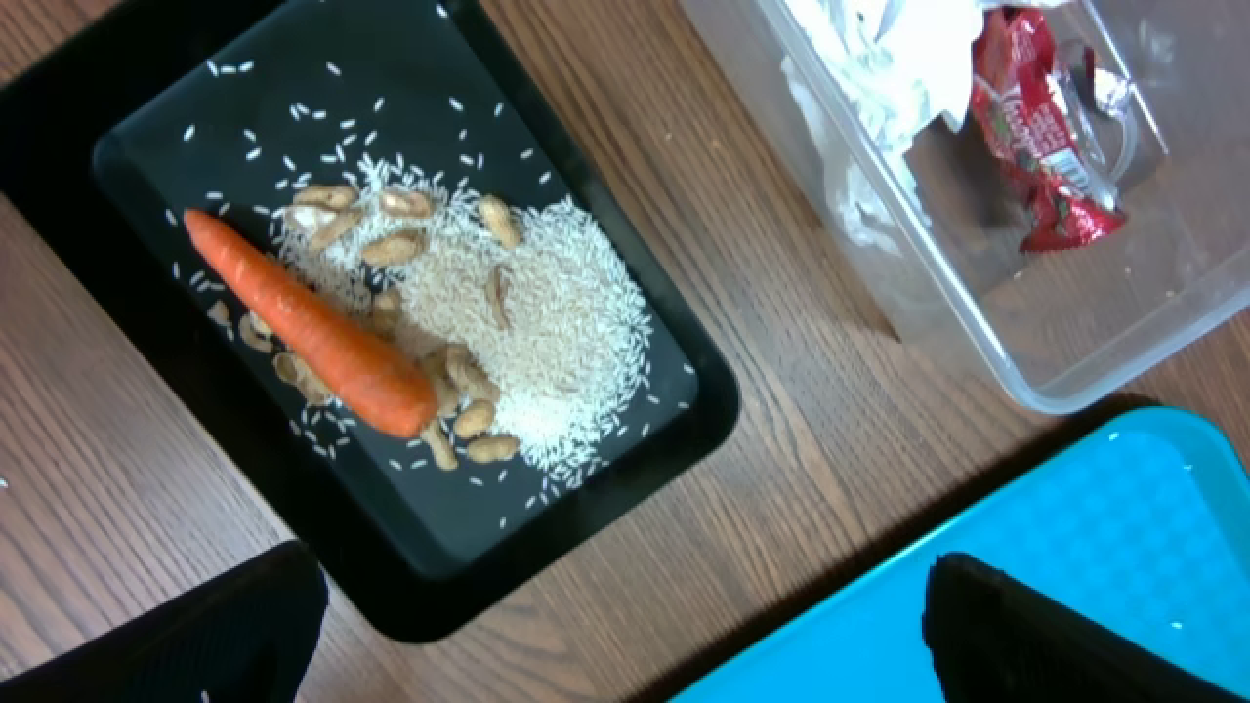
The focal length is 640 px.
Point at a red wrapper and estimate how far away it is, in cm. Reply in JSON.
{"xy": [1026, 104], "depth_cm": 25.3}
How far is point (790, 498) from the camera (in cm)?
31.7
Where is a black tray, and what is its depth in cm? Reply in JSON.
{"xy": [418, 586], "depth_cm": 30.4}
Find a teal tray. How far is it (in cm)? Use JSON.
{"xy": [1114, 528], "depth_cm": 32.8}
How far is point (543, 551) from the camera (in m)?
0.290
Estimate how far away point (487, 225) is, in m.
0.285
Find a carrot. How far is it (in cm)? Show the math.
Position in the image: (362, 368)
Edge pixels: (185, 212), (425, 425)
Size in the image = √((425 - 185)² + (425 - 212)²) = 321 px
Physical size ≈ 13.6 cm
Distance from the camera = focal length × physical size / size in the image = 640 × 13.6 / 321 = 27.1 cm
